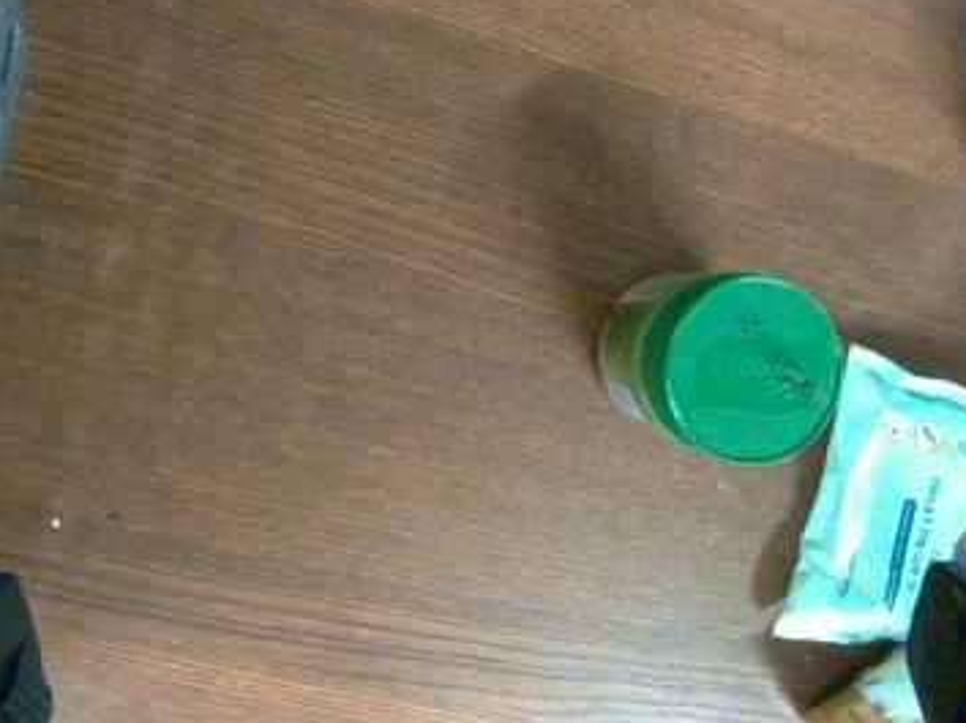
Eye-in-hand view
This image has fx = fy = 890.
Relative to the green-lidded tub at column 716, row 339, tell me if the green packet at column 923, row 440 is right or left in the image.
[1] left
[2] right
[2] right
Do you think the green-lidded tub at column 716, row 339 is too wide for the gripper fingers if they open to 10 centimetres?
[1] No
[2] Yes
[1] No
